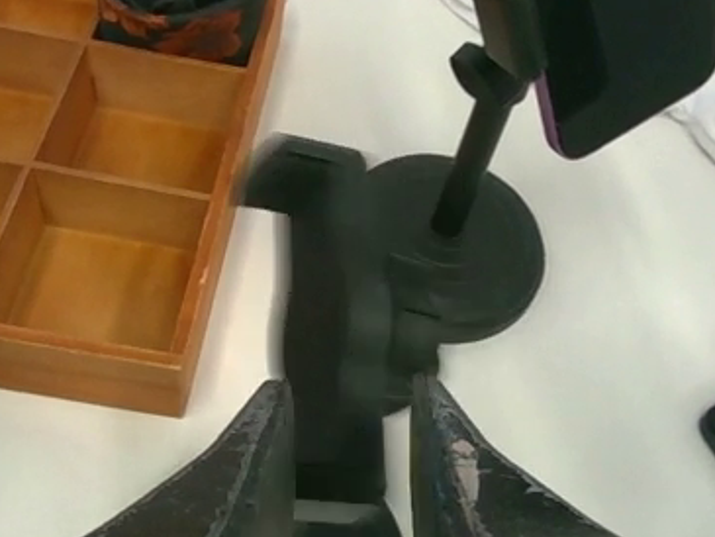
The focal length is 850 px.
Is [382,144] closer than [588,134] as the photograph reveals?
No

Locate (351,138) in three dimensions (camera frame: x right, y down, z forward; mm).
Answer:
(-3, -74, 484)

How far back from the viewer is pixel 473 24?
554 mm

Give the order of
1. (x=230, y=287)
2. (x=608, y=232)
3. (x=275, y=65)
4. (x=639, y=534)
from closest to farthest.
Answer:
(x=639, y=534)
(x=230, y=287)
(x=608, y=232)
(x=275, y=65)

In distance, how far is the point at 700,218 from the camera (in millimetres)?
491

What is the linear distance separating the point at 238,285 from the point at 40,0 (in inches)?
8.92

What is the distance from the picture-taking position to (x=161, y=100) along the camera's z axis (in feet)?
1.49

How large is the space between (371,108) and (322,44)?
2.30 inches

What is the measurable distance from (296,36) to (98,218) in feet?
0.62

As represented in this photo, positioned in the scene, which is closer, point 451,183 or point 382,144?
point 451,183

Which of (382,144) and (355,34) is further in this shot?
(355,34)

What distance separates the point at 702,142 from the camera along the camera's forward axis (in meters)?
0.52

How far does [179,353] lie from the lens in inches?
13.34

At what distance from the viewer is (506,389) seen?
0.41 m

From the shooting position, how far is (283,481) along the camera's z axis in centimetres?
11.6

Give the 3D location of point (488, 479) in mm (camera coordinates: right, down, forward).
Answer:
(15, 24, 96)

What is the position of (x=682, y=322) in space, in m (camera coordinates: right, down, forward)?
(0.172, 0.029, 0.446)

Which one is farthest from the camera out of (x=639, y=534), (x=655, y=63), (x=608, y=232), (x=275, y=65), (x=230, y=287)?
(x=275, y=65)

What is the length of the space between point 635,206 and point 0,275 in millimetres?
339

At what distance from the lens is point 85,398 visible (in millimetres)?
369

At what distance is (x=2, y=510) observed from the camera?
34.0 centimetres

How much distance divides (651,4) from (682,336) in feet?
0.73

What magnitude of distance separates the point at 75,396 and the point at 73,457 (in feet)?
0.09
